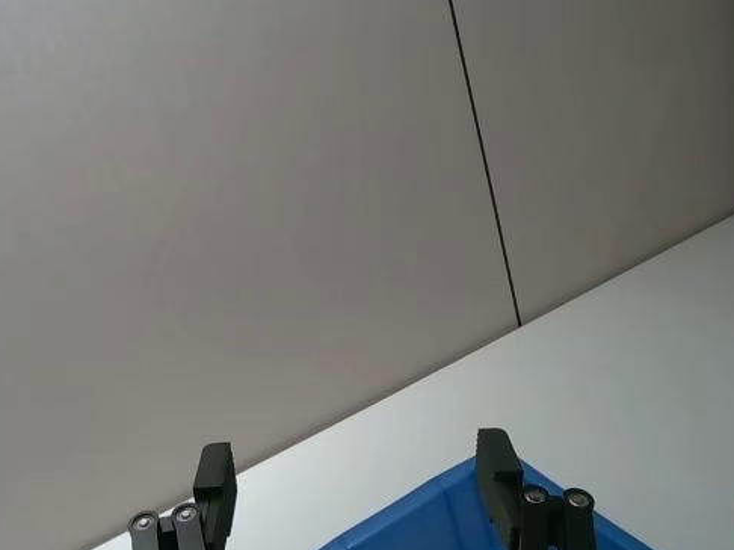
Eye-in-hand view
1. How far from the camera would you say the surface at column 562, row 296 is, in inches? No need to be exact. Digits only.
29
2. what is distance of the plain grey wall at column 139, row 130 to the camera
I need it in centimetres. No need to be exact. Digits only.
48
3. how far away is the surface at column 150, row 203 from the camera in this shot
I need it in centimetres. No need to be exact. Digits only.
49
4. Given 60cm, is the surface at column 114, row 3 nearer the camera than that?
Yes
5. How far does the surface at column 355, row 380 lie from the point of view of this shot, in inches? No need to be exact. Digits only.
24
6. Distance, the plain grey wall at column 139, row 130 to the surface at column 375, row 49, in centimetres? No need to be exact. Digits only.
23
